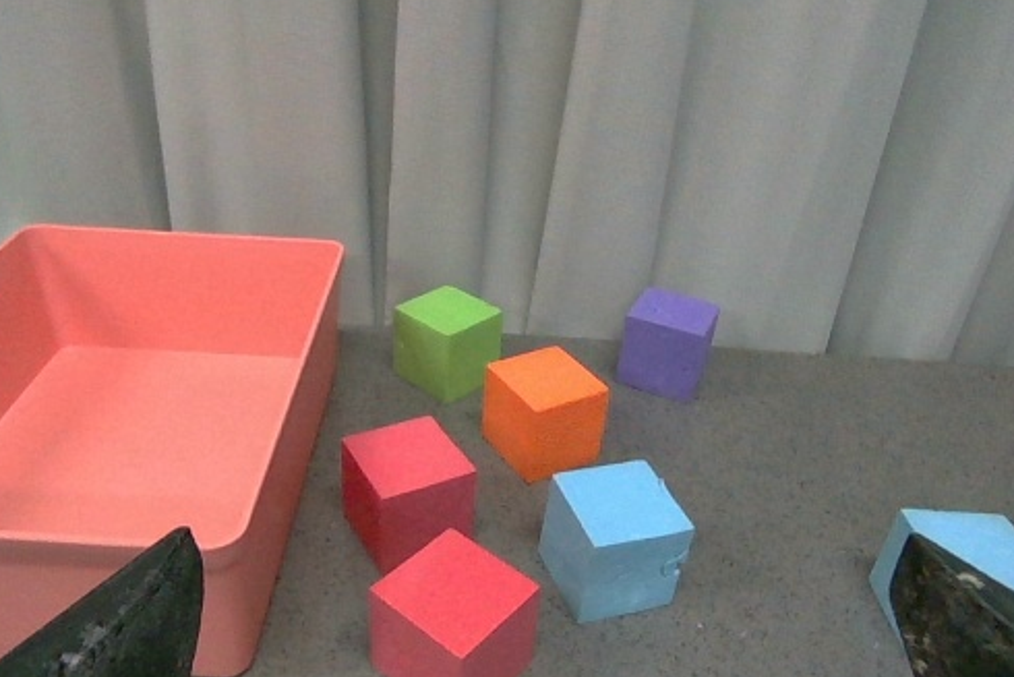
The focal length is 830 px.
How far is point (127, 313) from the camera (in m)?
0.658
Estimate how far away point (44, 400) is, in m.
0.607
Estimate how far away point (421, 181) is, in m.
0.648
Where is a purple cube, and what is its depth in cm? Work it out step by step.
Location: (669, 326)
Edges: (651, 392), (678, 295)
Size in the image = sqrt((678 - 651)^2 + (392 - 295)^2) = 101 px
Real size ≈ 8.1 cm
Depth = focal length * real size / size in the image = 830 * 8.1 / 101 = 66.6 cm
